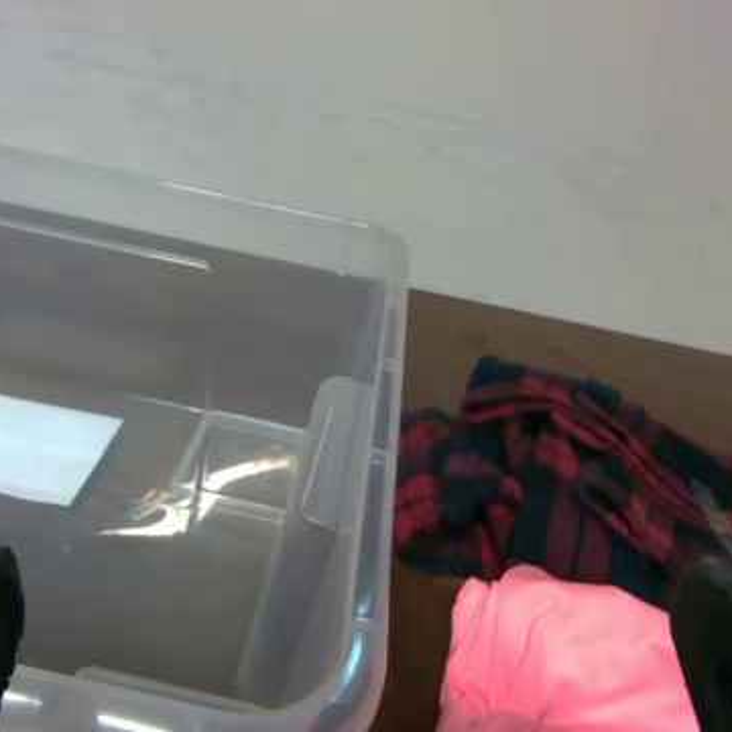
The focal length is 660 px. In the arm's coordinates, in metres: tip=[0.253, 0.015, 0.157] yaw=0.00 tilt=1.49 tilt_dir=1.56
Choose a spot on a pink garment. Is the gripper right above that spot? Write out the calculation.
Pink garment: at (562, 663)
Going straight down, the gripper lands: below the picture
Gap right in the picture ≈ 0.098 m
Gap up in the picture ≈ 0.094 m
Picture right, in the arm's axes = (cos(yaw), sin(yaw)) = (cos(0.00), sin(0.00)) = (1.000, 0.000)
Picture up, in the arm's axes = (-sin(yaw), cos(yaw)) = (0.000, 1.000)
Move = gap right × picture right + gap up × picture up = 0.098 × (1.000, 0.000) + 0.094 × (0.000, 1.000) = (0.098, 0.094) m
Goal = tip + move = (0.253, 0.015) + (0.098, 0.094) = (0.351, 0.109) m
Distance to move = √(0.098² + 0.094²) = 0.136 m
Lined up (within 0.02 m)? 0.136 ≥ 0.02, so no
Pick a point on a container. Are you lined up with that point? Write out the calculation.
Container: at (51, 356)
Going straight down, the gripper lands: below the picture
Gap right in the picture ≈ -0.156 m
Gap up in the picture ≈ 0.267 m
Picture right, in the arm's axes = (cos(yaw), sin(yaw)) = (cos(0.00), sin(0.00)) = (1.000, 0.000)
Picture up, in the arm's axes = (-sin(yaw), cos(yaw)) = (0.000, 1.000)
Move = gap right × picture right + gap up × picture up = -0.156 × (1.000, 0.000) + 0.267 × (0.000, 1.000) = (-0.156, 0.267) m
Goal = tip + move = (0.253, 0.015) + (-0.156, 0.267) = (0.097, 0.282) m
Distance to move = √((-0.156)² + 0.267²) = 0.309 m
Lined up (within 0.02 m)? 0.309 ≥ 0.02, so no
